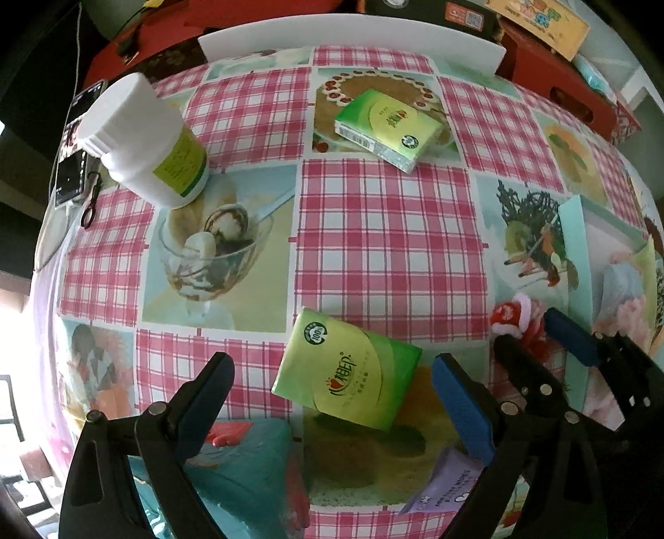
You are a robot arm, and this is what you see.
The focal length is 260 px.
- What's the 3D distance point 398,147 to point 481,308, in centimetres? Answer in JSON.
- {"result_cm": 11.1}
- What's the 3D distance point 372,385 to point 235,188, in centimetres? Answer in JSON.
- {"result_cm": 15.1}
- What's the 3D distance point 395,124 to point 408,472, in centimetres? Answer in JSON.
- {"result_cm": 22.2}
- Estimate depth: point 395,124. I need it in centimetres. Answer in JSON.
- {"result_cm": 13.6}
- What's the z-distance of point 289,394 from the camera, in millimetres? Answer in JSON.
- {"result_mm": 113}
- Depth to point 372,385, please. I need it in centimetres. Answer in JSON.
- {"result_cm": 11.1}
